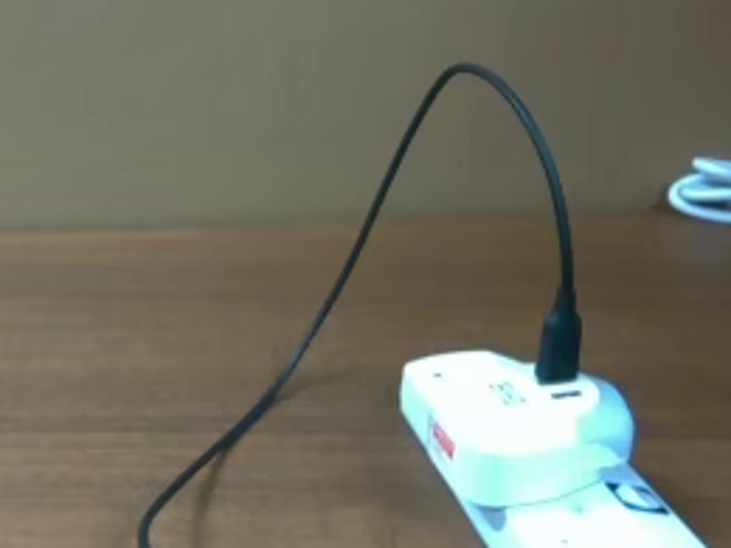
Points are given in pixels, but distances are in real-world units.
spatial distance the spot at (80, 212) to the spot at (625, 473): 15.5 in
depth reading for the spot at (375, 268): 22.4 in
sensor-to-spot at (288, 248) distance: 23.3 in
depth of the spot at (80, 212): 23.8 in
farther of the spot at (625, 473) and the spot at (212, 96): the spot at (212, 96)
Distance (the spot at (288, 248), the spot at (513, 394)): 10.6 in
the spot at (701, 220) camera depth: 25.4 in
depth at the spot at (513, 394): 13.8 in
